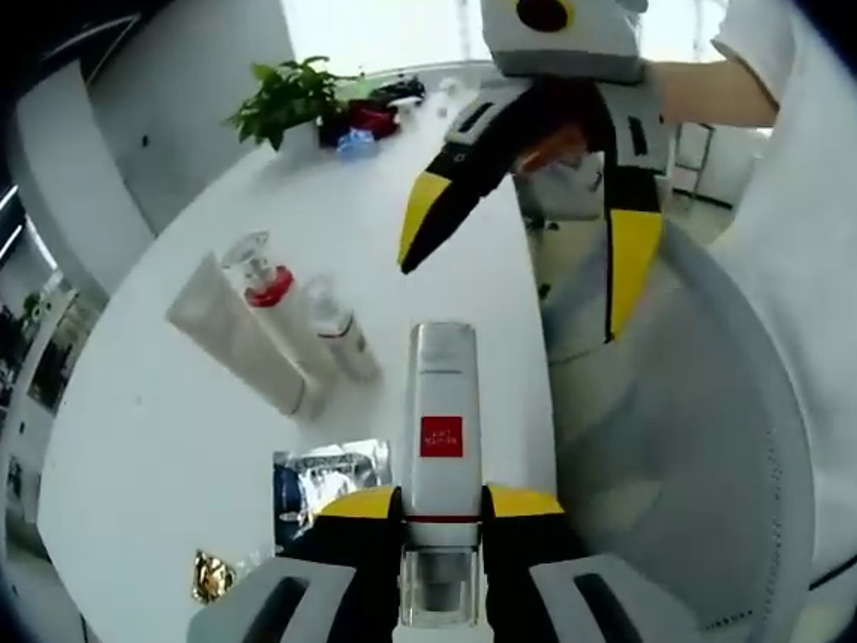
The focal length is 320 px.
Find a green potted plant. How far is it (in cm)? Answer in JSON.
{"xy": [280, 102], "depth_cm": 62.8}
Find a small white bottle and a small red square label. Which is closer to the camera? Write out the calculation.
Small white bottle: at (334, 322), depth ≈ 24.1 cm
Small red square label: at (441, 424), depth ≈ 11.4 cm
Comparison: 11.4 < 24.1
Closer to the camera: small red square label
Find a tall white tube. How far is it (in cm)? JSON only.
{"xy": [231, 331], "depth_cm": 19.1}
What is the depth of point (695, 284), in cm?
16.7
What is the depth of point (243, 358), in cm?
20.4
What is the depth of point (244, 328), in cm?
20.5
